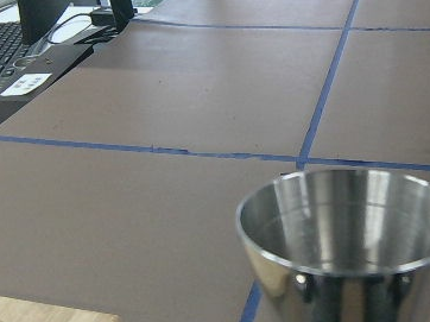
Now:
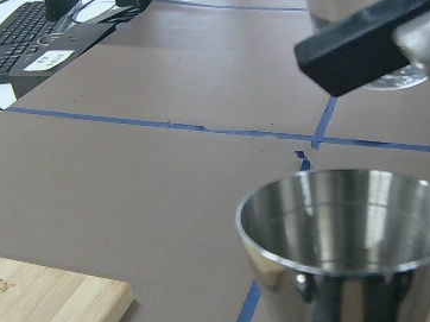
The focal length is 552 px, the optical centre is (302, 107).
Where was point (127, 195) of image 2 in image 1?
[113, 224]
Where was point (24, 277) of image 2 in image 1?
[11, 314]
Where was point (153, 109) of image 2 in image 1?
[136, 134]
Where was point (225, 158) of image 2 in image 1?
[210, 182]
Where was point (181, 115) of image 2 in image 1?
[164, 139]
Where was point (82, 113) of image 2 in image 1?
[63, 139]
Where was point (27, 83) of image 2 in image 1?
[5, 109]
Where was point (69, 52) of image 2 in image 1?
[46, 76]
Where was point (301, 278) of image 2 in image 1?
moved
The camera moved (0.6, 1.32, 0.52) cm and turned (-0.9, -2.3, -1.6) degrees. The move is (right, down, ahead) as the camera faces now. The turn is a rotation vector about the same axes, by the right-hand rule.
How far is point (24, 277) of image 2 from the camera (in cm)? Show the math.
Match in image 1: (11, 314)
Lens distortion: small
Without the rotation = (11, 314) rotated by (0.9, 2.3, 1.6) degrees = (35, 292)
Shift in y = 292 - 277 = 15 px
Pixels from centre = 292 - 107 = 185 px
Depth = (focal length · move down - pixels from centre · move ahead) / shift = (552 · 1.32 - 185 · 0.52) / 15 = (728.64 - 96.2) / 15 = 632.44 / 15 = 42.2 cm
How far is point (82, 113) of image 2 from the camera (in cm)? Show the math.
Match in image 1: (63, 139)
Lens distortion: small
Without the rotation = (63, 139) rotated by (0.9, 2.3, 1.6) degrees = (88, 124)
Shift in y = 124 - 113 = 11 px
Pixels from centre = 124 - 107 = 17 px
Depth = (focal length · move down - pixels from centre · move ahead) / shift = (552 · 1.32 - 17 · 0.52) / 11 = (728.64 - 8.84) / 11 = 719.8 / 11 = 65.4 cm
